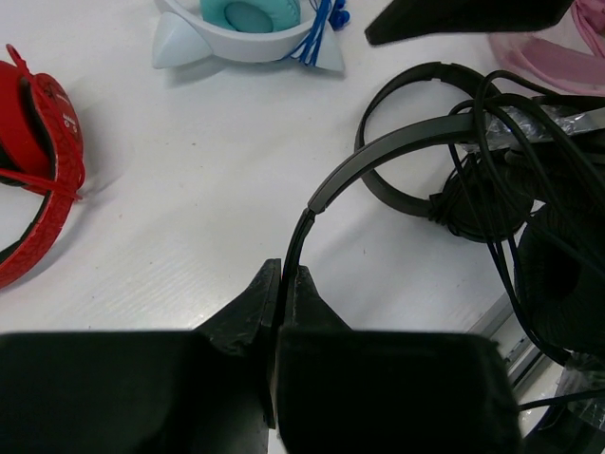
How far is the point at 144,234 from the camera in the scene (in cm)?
30.6

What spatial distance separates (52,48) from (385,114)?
1.036ft

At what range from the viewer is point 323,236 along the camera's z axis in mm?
324

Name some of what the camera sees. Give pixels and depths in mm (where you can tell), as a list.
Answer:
- headphones [397,149]: 121 mm
- cable [482,108]

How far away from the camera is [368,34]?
0.172 metres

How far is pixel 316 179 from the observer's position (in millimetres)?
338

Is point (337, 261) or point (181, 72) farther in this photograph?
point (181, 72)

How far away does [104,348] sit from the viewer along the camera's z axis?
33 mm

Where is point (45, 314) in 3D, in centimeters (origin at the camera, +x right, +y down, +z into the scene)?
(-19.7, 6.7, 28.1)

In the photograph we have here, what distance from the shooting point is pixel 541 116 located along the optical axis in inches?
4.47

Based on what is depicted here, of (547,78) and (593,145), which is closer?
(593,145)

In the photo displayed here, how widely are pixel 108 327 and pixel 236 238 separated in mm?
119

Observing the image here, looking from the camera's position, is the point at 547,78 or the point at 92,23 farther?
the point at 547,78

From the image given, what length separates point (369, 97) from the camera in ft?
1.207

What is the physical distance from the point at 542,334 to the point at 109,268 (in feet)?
0.958

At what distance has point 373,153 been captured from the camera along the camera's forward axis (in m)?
0.122

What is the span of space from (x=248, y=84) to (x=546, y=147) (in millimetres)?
290

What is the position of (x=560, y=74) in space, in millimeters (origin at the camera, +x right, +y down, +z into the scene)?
(270, -159, 387)
